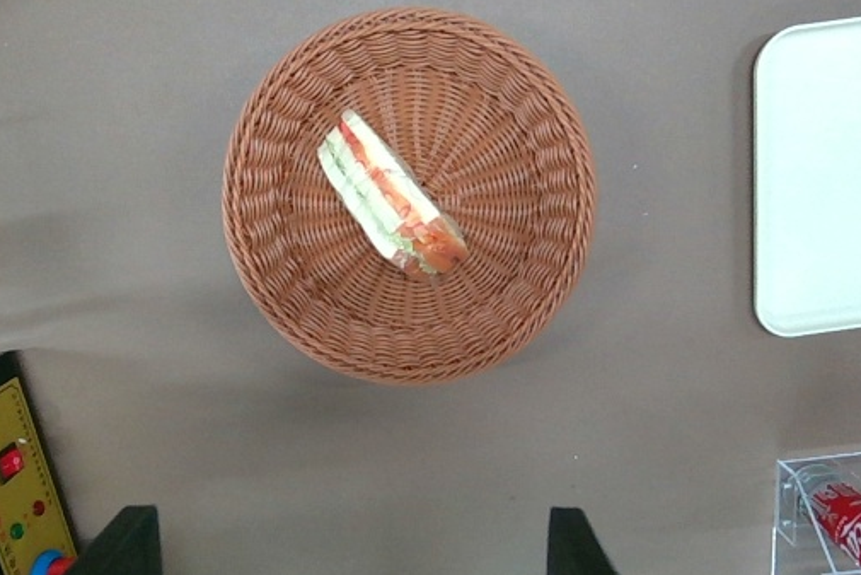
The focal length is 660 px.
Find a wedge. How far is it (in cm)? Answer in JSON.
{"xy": [391, 195], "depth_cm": 46.1}
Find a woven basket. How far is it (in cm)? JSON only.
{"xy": [287, 280], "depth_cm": 55.7}
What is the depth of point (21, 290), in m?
0.58
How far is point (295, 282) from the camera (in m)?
0.56
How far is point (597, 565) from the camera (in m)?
0.12
